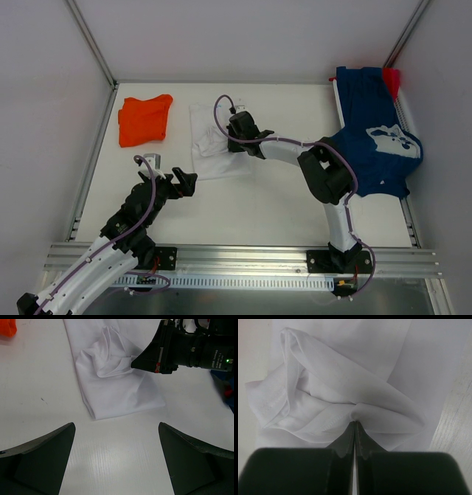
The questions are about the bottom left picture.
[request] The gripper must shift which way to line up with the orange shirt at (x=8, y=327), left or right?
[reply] left
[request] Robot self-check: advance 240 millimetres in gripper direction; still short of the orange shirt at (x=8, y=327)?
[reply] no
